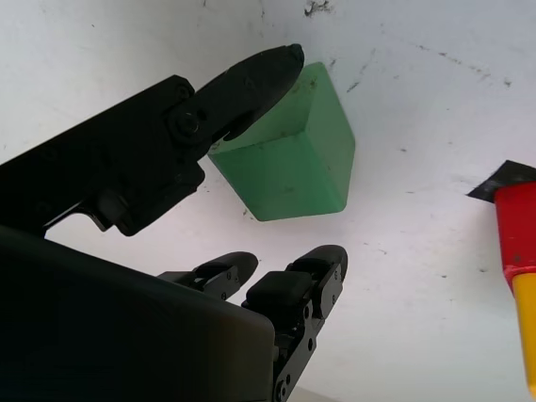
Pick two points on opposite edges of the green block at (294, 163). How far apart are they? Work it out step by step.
Actual span ≈ 6.4 cm
Edge pixels: (246, 205), (346, 119)
Apparent span = √((346 − 246)² + (205 − 119)²) = 132 px
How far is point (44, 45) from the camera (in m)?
0.205
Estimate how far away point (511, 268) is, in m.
0.162
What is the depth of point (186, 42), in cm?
17.8
